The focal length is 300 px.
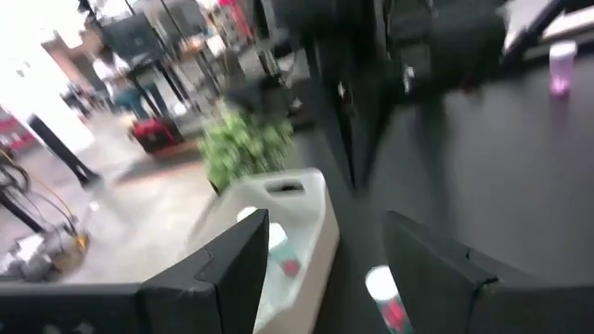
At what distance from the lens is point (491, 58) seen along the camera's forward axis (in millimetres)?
187

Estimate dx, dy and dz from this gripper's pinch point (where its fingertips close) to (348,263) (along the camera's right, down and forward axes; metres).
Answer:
(0.044, 0.085, 0.221)

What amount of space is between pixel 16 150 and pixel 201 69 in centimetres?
259.4

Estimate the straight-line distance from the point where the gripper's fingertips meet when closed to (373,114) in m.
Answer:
0.105

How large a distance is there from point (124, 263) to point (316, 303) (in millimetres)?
2148

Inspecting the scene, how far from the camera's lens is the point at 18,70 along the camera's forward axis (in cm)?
367.0

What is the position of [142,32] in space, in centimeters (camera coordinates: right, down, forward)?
(-182.0, -159.5, 344.7)

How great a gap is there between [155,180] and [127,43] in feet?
5.631

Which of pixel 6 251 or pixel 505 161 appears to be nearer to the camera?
pixel 505 161

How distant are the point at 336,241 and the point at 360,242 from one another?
28mm

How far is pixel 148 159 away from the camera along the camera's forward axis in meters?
3.467

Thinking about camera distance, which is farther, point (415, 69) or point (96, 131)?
point (96, 131)

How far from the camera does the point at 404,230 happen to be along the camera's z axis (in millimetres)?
87

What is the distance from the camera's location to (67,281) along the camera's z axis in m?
2.109

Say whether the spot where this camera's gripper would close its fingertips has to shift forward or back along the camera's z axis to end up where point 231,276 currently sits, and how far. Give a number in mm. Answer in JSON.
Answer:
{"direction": "back", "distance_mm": 44}

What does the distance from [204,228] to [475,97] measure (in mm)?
466

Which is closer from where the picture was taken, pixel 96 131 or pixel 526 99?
pixel 526 99

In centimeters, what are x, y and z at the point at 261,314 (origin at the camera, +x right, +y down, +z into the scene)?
(-4.1, 15.5, 32.2)

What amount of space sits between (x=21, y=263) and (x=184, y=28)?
2.991 metres

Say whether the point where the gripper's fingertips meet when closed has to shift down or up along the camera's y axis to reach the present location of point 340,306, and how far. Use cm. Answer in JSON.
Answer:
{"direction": "down", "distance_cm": 11.5}

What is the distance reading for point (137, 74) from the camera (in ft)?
11.606

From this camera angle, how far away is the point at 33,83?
12.533 ft

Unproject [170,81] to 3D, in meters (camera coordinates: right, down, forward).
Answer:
(-1.641, -1.124, 3.795)

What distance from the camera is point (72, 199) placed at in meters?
3.360

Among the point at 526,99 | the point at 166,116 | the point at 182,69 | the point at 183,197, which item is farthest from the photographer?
the point at 182,69

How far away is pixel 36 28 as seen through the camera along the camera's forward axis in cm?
379.0

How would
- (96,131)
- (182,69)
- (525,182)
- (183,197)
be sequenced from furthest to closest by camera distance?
(96,131) → (182,69) → (183,197) → (525,182)
